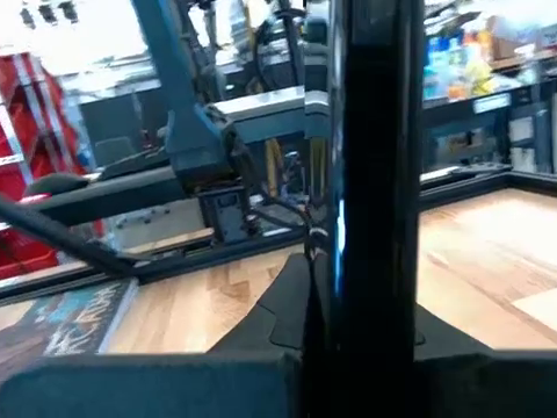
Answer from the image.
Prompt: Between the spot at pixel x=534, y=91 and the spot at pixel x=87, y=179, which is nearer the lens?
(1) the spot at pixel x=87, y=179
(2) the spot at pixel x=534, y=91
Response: 1

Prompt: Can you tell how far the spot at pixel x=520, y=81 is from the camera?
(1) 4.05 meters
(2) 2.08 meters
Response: 2

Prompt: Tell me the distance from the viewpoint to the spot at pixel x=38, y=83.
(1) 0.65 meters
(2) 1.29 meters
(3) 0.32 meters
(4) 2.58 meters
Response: 4

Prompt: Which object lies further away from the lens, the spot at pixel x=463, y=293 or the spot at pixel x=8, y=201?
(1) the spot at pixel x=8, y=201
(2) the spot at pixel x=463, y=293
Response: 1

